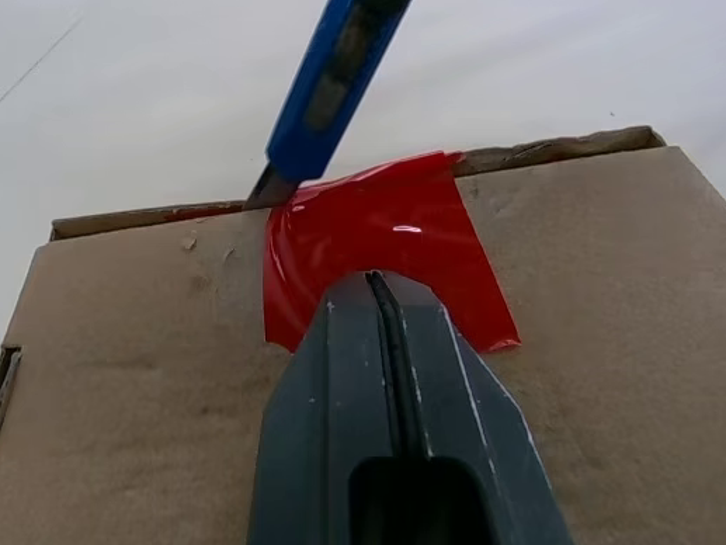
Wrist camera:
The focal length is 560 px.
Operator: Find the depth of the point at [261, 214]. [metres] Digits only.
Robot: 0.124
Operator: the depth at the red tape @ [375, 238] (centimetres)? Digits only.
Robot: 11.6
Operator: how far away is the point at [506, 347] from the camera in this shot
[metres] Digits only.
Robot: 0.099
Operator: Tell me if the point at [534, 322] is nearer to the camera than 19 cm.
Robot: Yes
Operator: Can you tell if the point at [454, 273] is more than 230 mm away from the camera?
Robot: No
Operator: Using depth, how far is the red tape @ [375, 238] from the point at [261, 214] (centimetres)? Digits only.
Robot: 2.7
